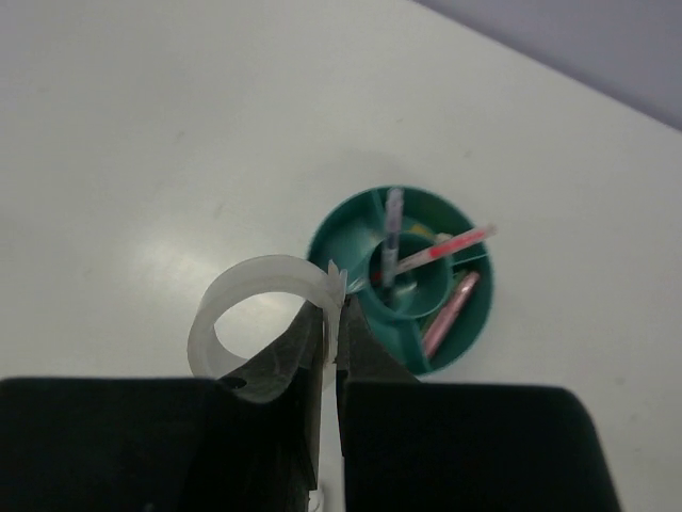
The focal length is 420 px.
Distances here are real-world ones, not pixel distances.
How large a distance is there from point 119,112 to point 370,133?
25.3 centimetres

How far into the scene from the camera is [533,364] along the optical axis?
414 millimetres

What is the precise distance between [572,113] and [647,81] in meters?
0.081

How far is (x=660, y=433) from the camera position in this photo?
0.416 meters

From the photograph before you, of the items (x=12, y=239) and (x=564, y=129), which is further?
(x=564, y=129)

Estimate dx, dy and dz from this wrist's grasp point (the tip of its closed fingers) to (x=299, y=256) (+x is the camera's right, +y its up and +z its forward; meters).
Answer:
(-0.043, 0.016, 0.259)

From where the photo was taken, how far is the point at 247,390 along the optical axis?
69 millimetres

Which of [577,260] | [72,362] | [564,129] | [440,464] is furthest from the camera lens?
[564,129]

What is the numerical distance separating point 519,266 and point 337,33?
12.55 inches

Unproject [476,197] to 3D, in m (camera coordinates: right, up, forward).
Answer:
(0.133, 0.058, 0.441)

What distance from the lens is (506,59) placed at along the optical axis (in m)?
0.477

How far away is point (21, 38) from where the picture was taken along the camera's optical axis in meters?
0.415

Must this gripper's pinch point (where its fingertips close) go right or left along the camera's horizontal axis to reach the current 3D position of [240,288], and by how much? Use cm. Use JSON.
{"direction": "left", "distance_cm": 2.8}

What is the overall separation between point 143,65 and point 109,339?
0.275m

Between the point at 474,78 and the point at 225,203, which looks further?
the point at 474,78

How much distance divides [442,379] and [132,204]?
34.2cm

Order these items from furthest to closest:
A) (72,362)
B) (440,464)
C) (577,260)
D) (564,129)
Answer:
(564,129) > (577,260) > (72,362) > (440,464)

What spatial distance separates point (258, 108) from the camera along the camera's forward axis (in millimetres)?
431

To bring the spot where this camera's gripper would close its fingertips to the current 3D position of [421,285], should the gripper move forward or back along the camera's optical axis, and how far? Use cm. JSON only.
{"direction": "forward", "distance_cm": 18.2}

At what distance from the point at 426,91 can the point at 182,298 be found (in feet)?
1.091

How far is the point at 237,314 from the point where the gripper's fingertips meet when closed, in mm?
265

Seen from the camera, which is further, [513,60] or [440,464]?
[513,60]

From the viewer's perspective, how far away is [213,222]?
40.4cm

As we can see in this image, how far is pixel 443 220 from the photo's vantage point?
1.167 feet

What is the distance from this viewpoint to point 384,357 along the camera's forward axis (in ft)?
0.295

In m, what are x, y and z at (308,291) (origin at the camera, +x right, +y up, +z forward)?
(-0.013, -0.012, 0.130)

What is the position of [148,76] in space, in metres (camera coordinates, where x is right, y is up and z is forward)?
(-0.206, 0.180, 0.423)
